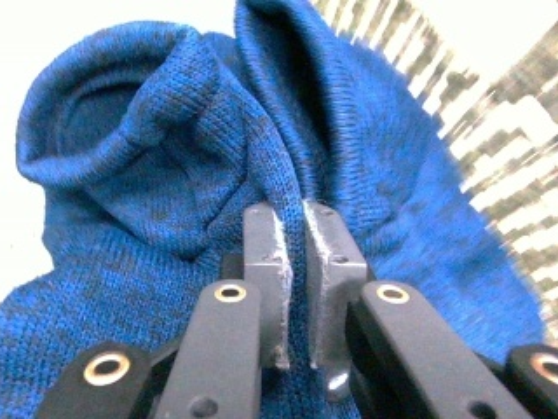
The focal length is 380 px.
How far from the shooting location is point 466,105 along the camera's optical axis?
0.551 feet

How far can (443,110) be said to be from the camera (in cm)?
17.9

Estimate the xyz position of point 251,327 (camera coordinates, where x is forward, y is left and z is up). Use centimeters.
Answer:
(6.3, 0.5, -2.0)

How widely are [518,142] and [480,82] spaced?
0.028 m

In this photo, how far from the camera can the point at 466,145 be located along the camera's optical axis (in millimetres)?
178

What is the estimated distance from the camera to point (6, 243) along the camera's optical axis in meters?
0.177

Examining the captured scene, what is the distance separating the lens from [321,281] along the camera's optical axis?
83 millimetres

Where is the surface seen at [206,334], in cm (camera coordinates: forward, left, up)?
(6.1, 1.2, -2.0)

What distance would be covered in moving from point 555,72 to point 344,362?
12.1cm

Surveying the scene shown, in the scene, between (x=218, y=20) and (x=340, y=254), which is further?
(x=218, y=20)

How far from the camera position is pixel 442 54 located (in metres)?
0.167

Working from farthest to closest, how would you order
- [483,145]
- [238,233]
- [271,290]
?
[483,145] → [238,233] → [271,290]

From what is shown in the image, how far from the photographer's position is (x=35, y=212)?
7.22 inches

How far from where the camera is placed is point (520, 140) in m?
0.156

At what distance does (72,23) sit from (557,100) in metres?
0.248

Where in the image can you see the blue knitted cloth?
[171, 175]

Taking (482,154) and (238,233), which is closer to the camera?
(238,233)
